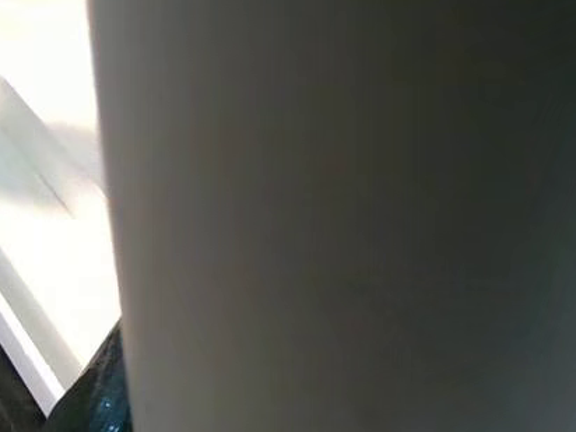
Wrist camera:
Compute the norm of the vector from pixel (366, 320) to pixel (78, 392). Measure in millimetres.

37

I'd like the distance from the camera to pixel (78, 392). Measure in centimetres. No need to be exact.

7

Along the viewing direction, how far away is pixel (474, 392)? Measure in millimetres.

56

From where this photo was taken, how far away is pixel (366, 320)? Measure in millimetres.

54

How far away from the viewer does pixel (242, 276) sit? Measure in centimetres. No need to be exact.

6

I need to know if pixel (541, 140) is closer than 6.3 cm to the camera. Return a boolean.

True

